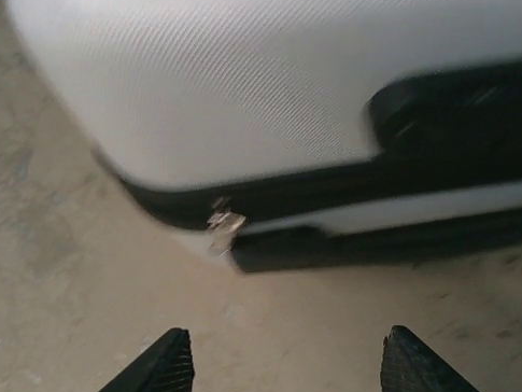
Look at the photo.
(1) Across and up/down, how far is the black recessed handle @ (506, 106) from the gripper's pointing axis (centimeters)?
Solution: 6.9 cm to the right; 4.0 cm up
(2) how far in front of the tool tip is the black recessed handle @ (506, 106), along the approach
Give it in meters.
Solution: 0.063 m
